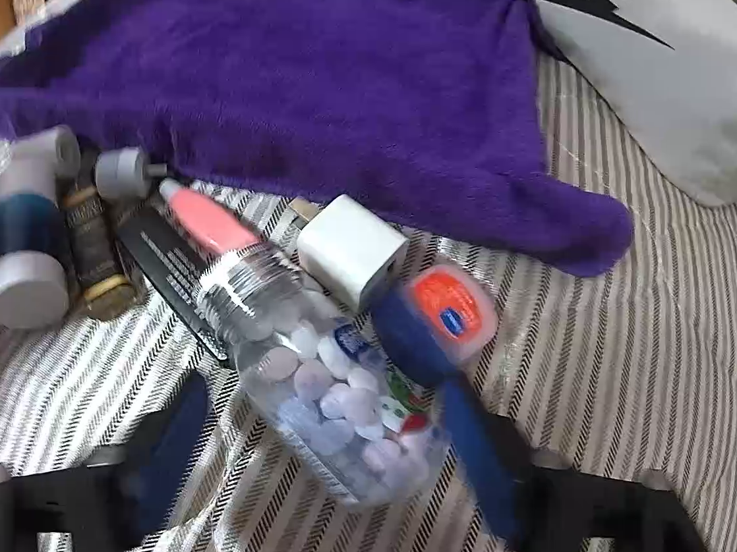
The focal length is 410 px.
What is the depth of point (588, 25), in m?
0.171
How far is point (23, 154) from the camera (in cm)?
15.5
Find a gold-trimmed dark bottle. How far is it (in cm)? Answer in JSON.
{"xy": [95, 246], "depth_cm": 14.7}
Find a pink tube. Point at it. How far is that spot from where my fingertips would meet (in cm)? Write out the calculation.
Where the fingertips would meet: at (331, 383), depth ≈ 12.9 cm
Pink tube: at (207, 219), depth ≈ 15.0 cm
Forward = object depth - fingertip depth = 15.0 - 12.9 = 2.1 cm
Right of the fingertips ≈ -4.7 cm
Down from the fingertips ≈ -5.6 cm
Total distance = sqrt(forward^2 + right^2 + down^2) = sqrt(2.1^2 + (-4.7)^2 + (-5.6)^2) = 7.6 cm
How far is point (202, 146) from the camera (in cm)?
15.2
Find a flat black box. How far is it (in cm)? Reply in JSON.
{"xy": [171, 252], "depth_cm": 14.3}
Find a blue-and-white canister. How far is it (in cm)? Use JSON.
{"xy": [23, 239], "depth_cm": 12.5}
